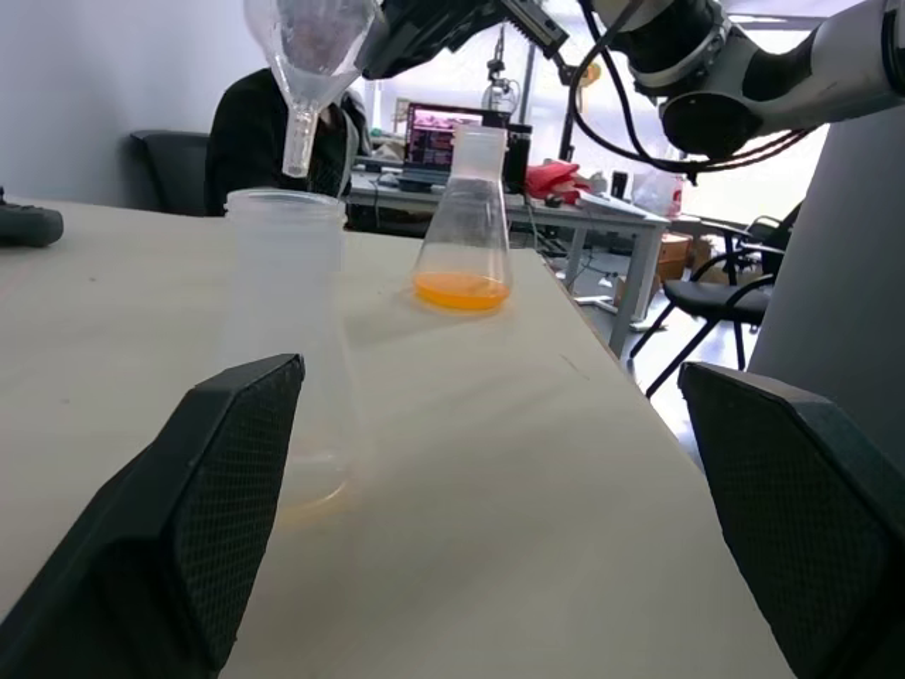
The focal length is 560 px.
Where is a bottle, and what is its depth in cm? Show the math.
Location: (463, 272)
Edge pixels: (462, 126), (462, 309)
Span in the image = 309 - 126 = 183 px
Real span ≈ 16.1 cm
Depth = focal length × real span / span in the image = 560 × 16.1 / 183 = 49.3 cm
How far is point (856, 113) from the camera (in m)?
0.36
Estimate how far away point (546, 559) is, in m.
0.24
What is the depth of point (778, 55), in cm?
37.1
